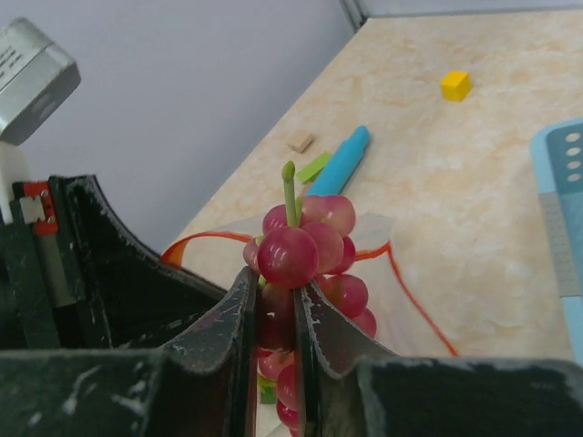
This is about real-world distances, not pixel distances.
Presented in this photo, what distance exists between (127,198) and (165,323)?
485 millimetres

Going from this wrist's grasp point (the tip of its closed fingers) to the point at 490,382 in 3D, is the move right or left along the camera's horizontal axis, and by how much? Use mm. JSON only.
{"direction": "right", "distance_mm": 21}

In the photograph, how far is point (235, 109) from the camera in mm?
686

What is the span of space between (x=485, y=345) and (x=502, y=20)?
1.475ft

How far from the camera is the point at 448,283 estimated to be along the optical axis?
363 millimetres

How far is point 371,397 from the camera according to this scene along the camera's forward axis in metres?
0.031

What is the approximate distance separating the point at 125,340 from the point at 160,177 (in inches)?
19.89

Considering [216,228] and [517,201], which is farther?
[216,228]

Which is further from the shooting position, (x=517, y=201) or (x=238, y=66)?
(x=238, y=66)

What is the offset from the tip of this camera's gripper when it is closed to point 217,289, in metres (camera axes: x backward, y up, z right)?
(-0.054, -0.015, -0.034)

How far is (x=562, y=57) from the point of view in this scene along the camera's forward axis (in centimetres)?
44.5

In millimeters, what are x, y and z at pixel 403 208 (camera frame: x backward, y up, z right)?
(-437, 12, 124)

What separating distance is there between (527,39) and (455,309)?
0.367m

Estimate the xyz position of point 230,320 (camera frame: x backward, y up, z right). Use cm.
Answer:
(-9.2, -2.4, -1.4)

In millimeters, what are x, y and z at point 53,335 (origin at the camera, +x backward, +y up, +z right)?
(-147, -44, -90)

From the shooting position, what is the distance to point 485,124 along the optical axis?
44.6 cm

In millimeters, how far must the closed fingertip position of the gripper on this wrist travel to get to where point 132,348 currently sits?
79

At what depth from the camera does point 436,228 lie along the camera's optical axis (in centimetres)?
40.1

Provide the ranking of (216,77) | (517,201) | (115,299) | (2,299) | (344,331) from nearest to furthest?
(344,331)
(2,299)
(115,299)
(517,201)
(216,77)

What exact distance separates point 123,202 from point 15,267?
1.669 feet

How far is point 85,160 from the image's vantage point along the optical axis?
56.7 centimetres

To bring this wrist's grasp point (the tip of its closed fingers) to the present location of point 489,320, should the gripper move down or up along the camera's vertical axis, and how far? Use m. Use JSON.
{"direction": "down", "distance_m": 0.063}

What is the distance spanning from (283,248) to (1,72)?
0.400 ft

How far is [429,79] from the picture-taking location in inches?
21.17

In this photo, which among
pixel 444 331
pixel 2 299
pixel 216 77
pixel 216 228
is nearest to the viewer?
pixel 2 299

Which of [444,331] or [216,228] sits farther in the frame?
[216,228]

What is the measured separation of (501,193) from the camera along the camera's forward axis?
1.269ft
